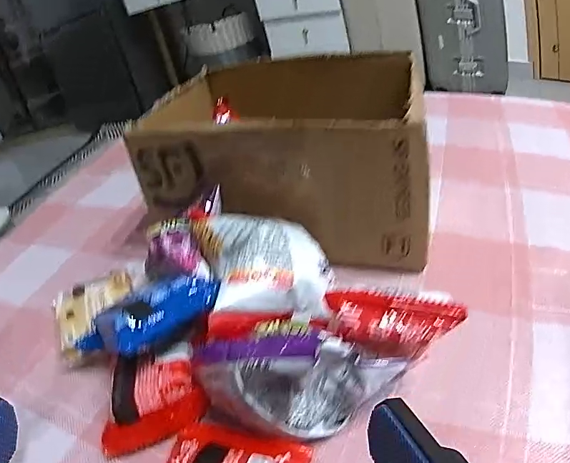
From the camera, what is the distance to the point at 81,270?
0.373m

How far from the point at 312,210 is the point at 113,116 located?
2.656 meters

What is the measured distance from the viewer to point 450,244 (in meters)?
0.322

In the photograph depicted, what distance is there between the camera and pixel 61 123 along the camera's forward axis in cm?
290.1

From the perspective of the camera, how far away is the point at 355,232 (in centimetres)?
29.5

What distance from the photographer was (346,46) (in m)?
1.974

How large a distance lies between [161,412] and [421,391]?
0.142 m

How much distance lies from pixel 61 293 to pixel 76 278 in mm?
42

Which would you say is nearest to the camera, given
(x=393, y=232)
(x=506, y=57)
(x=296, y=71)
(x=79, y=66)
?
(x=393, y=232)

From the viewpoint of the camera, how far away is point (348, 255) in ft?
1.010

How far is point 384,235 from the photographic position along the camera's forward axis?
29.1 centimetres

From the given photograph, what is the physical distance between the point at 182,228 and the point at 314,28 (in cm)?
196.4

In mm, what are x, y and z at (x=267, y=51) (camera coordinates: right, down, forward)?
(-59, -975, 2258)

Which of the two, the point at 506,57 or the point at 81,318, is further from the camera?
the point at 506,57

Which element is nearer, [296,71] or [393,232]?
[393,232]

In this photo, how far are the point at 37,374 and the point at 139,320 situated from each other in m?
0.124

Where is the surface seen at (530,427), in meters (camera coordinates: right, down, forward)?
(0.136, 0.095, 0.190)

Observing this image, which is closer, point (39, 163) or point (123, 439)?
point (123, 439)

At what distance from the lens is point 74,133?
2815 millimetres

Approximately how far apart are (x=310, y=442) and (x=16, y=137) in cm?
374.2

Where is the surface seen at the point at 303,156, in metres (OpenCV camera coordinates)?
(0.013, -0.047, 0.274)

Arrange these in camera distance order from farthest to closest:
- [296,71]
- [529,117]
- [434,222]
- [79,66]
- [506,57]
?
[79,66] → [506,57] → [529,117] → [296,71] → [434,222]

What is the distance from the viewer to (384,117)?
41.0 cm
